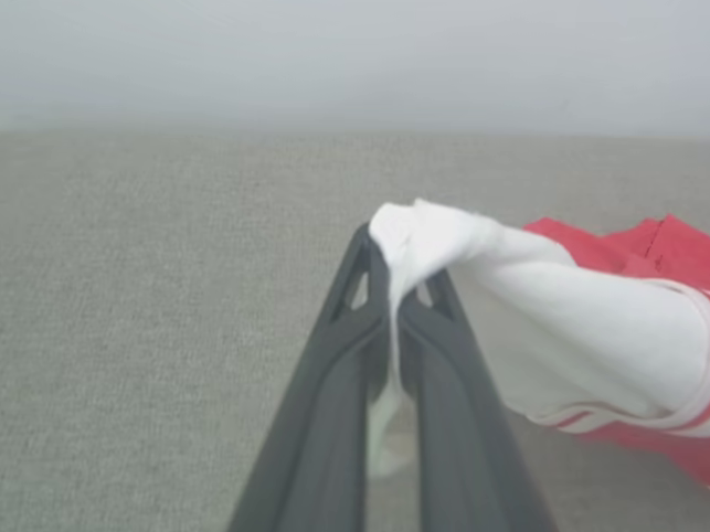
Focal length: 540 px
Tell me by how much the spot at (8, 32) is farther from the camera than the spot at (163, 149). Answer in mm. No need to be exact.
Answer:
98
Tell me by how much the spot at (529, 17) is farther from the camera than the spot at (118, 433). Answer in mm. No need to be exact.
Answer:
259
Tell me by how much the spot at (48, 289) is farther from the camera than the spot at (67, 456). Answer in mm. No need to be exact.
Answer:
62
